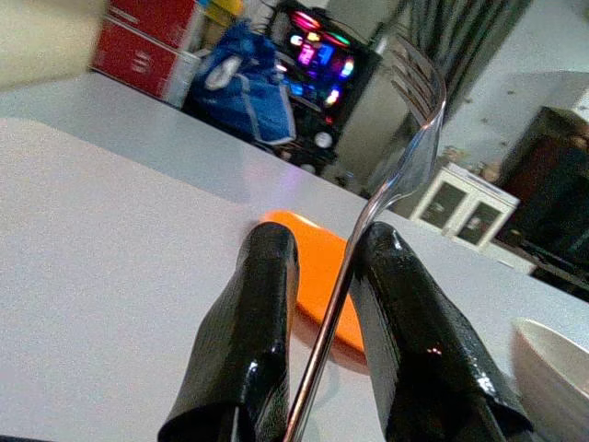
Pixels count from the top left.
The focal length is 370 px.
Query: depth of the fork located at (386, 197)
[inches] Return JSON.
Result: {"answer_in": 4.0}
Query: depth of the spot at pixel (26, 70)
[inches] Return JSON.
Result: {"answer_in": 21.1}
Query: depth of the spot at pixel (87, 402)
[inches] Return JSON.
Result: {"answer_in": 6.1}
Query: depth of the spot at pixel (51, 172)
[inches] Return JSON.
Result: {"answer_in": 12.1}
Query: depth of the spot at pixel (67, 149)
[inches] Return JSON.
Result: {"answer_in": 14.2}
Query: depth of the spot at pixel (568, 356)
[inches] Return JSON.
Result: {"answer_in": 15.4}
